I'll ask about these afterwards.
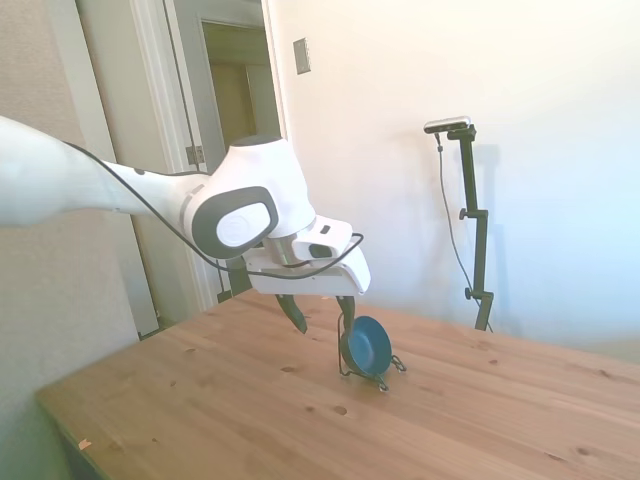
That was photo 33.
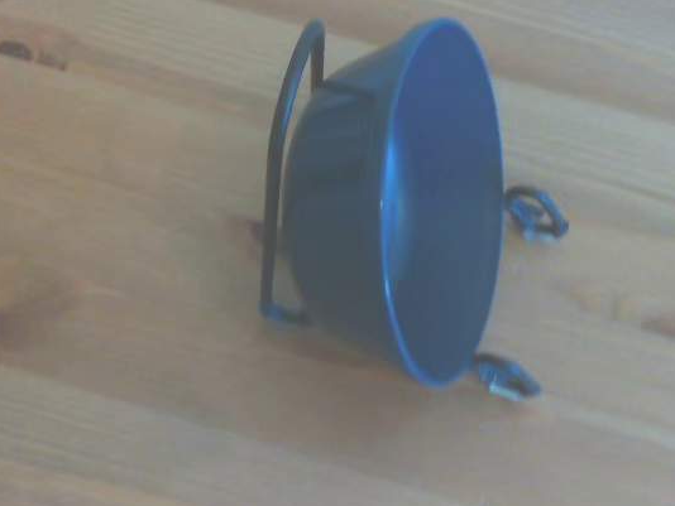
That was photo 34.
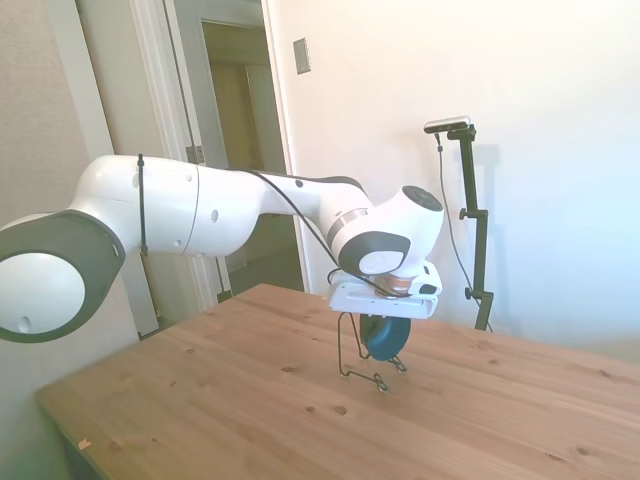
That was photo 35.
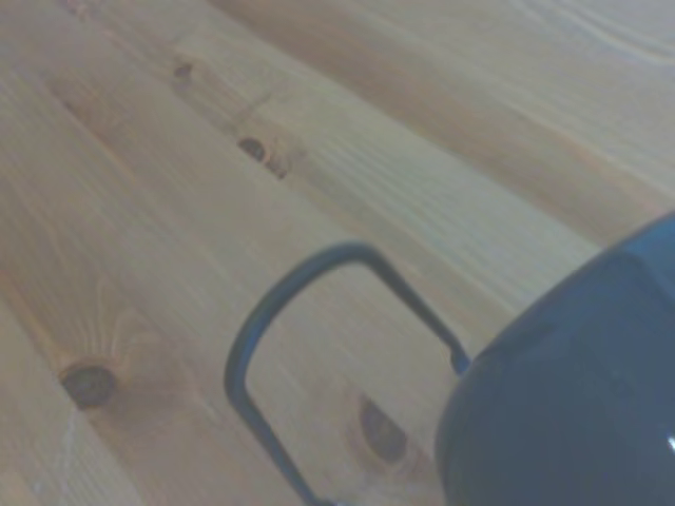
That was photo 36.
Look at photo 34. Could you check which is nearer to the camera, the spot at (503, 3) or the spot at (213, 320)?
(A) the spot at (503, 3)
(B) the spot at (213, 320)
B
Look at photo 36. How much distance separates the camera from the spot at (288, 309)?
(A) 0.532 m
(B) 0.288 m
B
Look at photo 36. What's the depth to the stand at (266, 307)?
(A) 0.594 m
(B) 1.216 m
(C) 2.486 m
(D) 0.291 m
D
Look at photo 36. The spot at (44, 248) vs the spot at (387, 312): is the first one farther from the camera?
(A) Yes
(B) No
A
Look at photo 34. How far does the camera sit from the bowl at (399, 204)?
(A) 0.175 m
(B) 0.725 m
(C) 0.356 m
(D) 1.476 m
C
